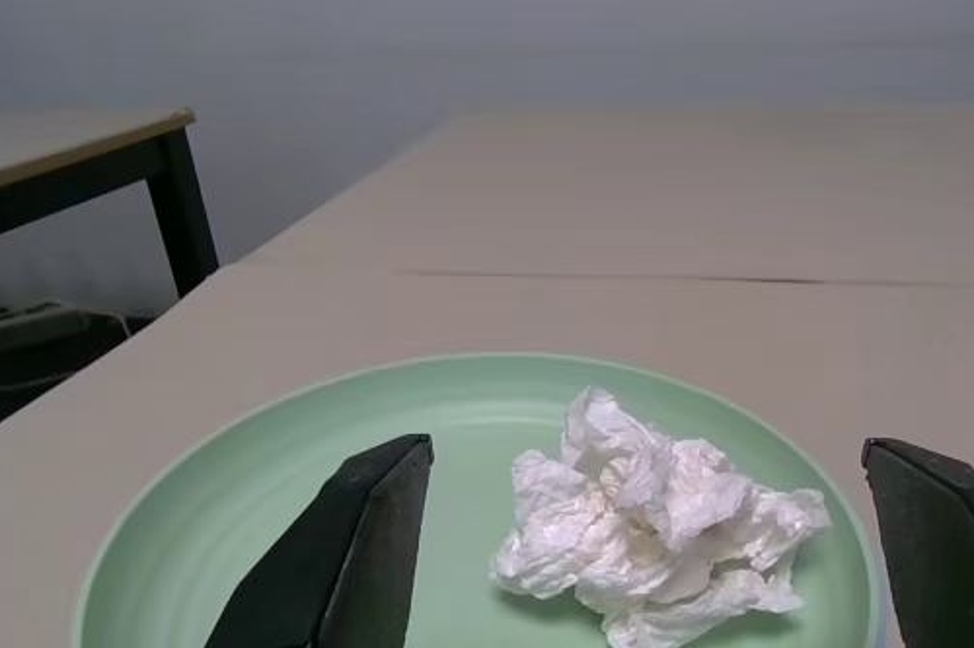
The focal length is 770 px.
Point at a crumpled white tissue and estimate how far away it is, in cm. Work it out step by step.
Location: (653, 524)
Edges: (514, 478), (796, 610)
Apparent size = √((796 - 514)² + (610 - 478)²) = 311 px
Physical size ≈ 7.6 cm
Distance from the camera = focal length × physical size / apparent size = 770 × 7.6 / 311 = 18.8 cm
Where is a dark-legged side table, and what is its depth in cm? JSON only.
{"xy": [69, 156], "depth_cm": 86.3}
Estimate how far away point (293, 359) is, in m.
0.360
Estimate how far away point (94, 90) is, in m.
1.475
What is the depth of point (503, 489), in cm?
24.3
